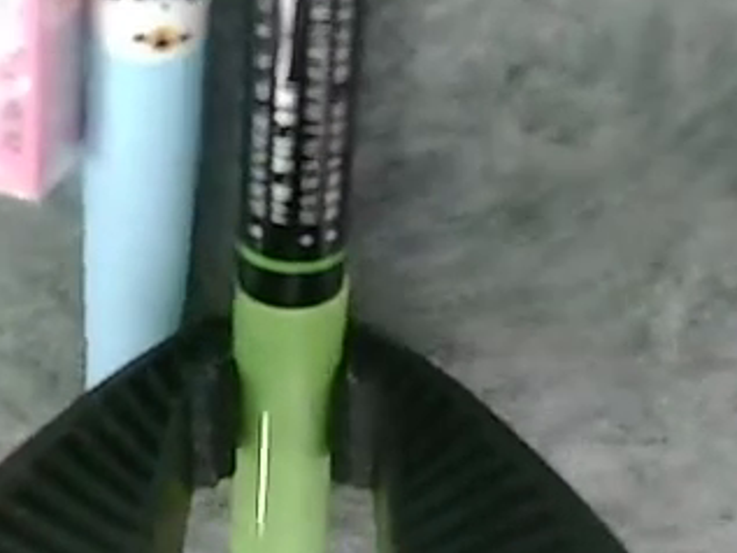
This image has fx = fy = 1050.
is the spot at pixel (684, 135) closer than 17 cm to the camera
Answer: yes
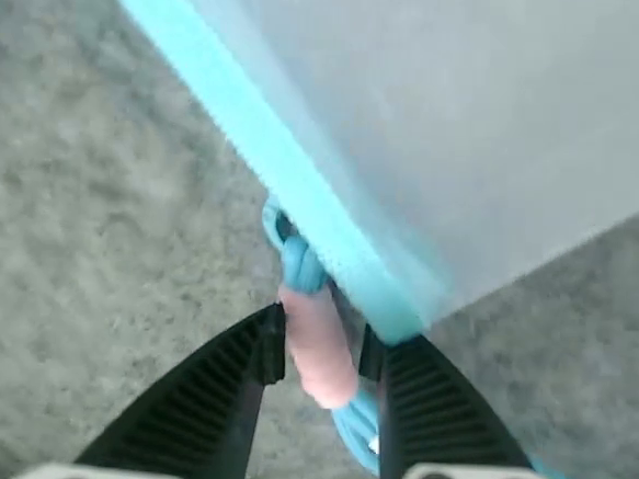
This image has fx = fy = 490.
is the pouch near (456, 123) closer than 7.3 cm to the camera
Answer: no
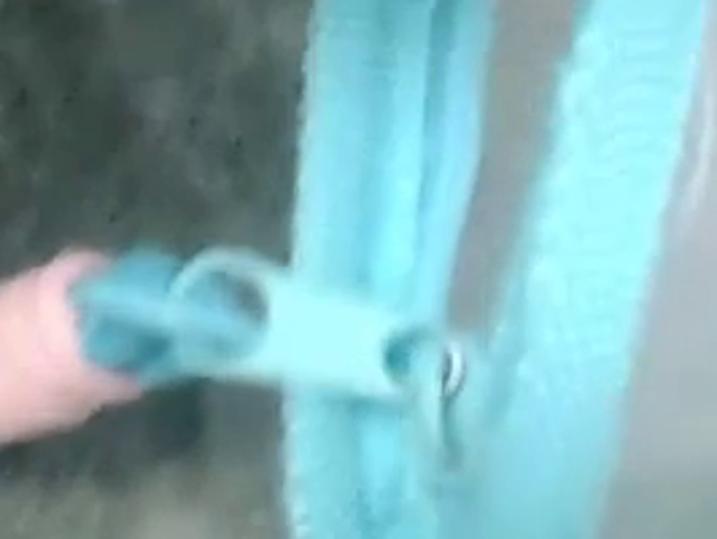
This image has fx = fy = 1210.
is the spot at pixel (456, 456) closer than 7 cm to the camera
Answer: no
